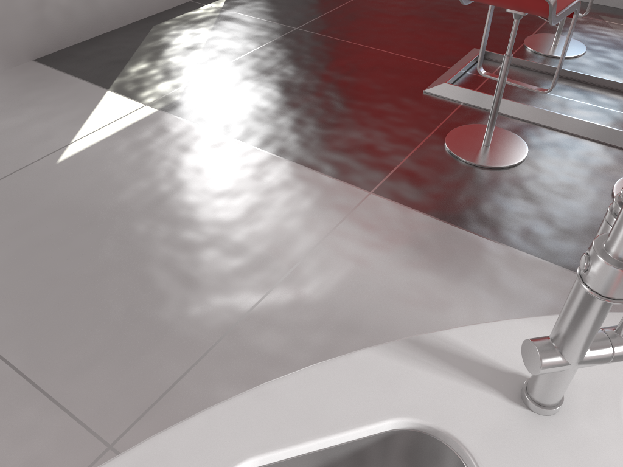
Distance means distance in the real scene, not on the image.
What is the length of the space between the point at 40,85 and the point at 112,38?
0.81m

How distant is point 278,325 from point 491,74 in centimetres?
178

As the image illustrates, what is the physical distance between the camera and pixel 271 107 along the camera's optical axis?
312 centimetres

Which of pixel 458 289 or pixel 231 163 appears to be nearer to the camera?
pixel 458 289

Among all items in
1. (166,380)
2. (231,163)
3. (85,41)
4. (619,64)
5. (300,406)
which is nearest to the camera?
(300,406)

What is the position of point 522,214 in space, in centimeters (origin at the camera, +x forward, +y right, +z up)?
(237, 93, 8)

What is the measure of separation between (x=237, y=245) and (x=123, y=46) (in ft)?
7.63

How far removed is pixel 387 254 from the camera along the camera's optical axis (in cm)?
218

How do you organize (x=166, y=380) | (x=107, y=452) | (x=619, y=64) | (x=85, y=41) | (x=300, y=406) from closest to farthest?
(x=300, y=406), (x=107, y=452), (x=166, y=380), (x=619, y=64), (x=85, y=41)

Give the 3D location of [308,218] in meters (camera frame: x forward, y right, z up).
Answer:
(2.35, -0.01, 0.06)

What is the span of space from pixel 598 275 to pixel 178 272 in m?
1.86

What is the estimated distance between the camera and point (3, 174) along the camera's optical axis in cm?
260

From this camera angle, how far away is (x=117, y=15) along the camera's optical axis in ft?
13.2

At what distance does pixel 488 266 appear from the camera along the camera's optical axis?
2.12m

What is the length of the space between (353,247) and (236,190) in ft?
2.12

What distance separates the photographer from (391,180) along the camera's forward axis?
257cm

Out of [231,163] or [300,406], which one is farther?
[231,163]

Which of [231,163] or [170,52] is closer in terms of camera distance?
[231,163]

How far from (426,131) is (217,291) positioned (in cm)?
153

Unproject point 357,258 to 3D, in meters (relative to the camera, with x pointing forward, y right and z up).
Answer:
(2.16, 0.18, -0.10)

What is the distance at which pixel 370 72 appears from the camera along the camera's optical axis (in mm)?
3477

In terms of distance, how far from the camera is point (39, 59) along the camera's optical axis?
3.62 metres

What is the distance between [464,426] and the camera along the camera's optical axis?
0.65m
